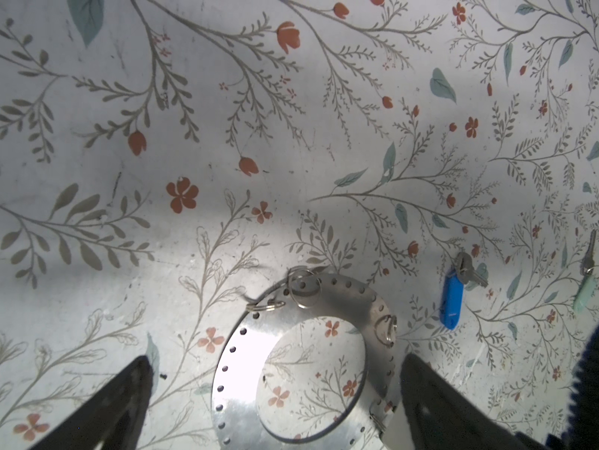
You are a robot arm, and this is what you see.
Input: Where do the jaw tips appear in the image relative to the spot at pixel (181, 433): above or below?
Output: above
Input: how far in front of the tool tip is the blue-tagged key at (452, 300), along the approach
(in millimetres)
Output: 103 millimetres
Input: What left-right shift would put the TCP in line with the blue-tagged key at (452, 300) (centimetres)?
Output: 15.4 centimetres right
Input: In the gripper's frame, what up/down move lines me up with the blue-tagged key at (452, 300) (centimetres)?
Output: 6.3 centimetres down
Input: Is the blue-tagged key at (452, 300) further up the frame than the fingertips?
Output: yes
